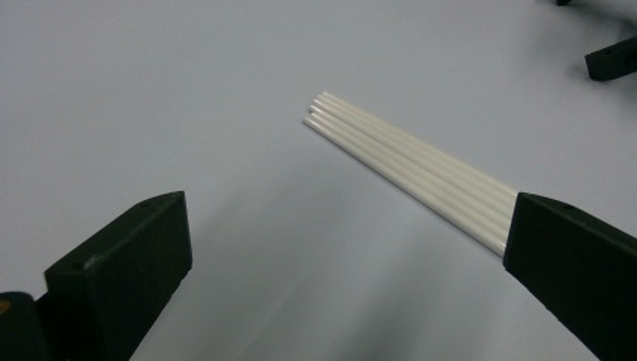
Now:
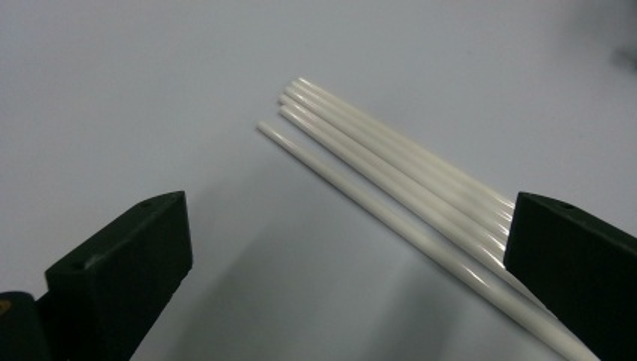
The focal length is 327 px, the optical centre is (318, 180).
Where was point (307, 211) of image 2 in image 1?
[337, 186]
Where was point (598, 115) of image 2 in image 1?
[557, 114]
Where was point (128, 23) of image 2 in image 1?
[191, 56]
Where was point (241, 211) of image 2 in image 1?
[289, 187]
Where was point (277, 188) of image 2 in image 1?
[314, 171]
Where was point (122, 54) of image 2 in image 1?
[189, 80]
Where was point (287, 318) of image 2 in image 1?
[328, 258]
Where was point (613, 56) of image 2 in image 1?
[569, 71]
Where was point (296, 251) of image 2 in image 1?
[332, 214]
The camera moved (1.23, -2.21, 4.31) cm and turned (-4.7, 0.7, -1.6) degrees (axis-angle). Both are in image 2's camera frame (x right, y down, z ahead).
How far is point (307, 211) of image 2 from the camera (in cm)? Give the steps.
Match in image 1: (337, 186)
Lens distortion: small
Without the rotation = (337, 186) rotated by (4.7, -0.7, 1.6) degrees = (333, 160)
Disparity in y = 160 − 211 = -51 px
Pixels from centre = 160 − 180 = -20 px
Depth = (focal length × move down − pixels from centre × move ahead) ÷ disparity = (327 × (-2.21) − (-20) × 4.31) ÷ (-51) = (-722.67 − (-86.2)) ÷ (-51) = -636.47 ÷ (-51) = 12.5 cm
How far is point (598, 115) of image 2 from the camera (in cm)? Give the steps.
Match in image 1: (557, 114)
Lens distortion: small
Without the rotation = (557, 114) rotated by (4.7, -0.7, 1.6) degrees = (558, 93)
Disparity in x = 558 − 598 = -40 px
Pixels from centre = 558 − 318 = 240 px
Depth = (focal length × move right − pixels from centre × move ahead) ÷ disparity = (327 × 1.23 − 240 × 4.31) ÷ (-40) = (402.21 − 1034.4) ÷ (-40) = -632.19 ÷ (-40) = 15.8 cm
